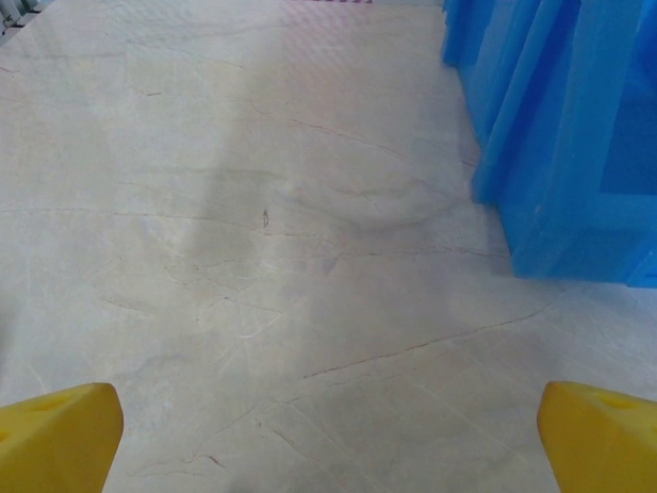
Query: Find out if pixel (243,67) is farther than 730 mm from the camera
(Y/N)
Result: N
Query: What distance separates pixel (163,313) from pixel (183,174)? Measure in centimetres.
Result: 8.5
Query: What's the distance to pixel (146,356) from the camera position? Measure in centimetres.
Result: 15.8
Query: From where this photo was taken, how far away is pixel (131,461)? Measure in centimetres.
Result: 13.5
